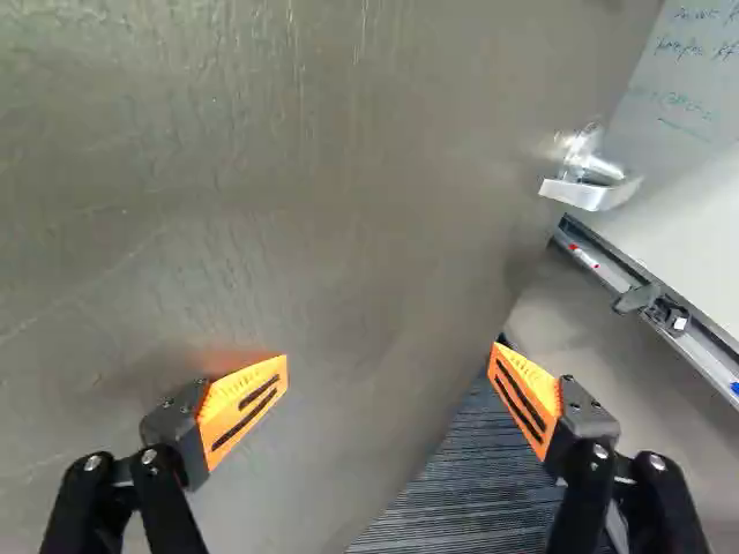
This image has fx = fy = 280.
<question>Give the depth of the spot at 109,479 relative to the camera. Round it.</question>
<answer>9 centimeters</answer>
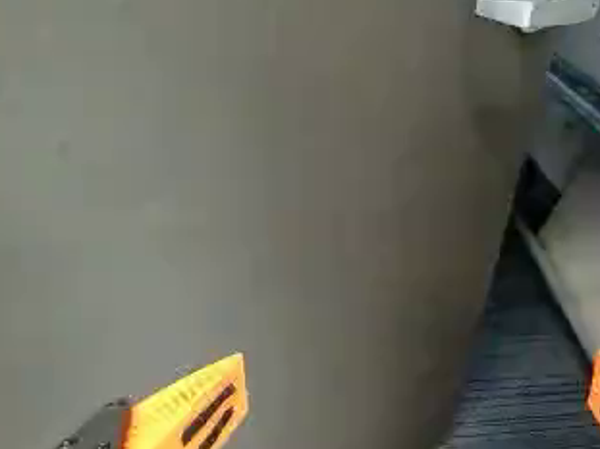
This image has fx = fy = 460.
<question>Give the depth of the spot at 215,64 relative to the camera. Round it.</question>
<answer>37 centimeters</answer>
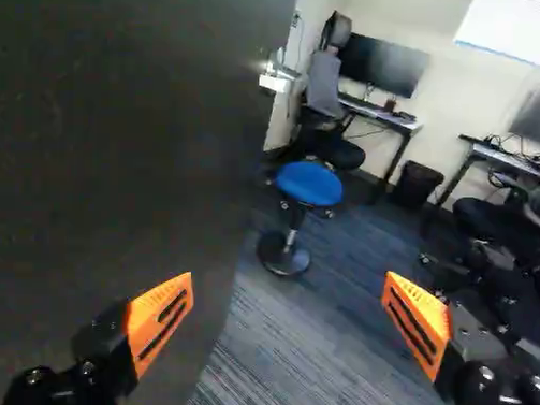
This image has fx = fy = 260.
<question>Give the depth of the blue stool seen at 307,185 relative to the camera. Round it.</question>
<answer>117 centimeters</answer>
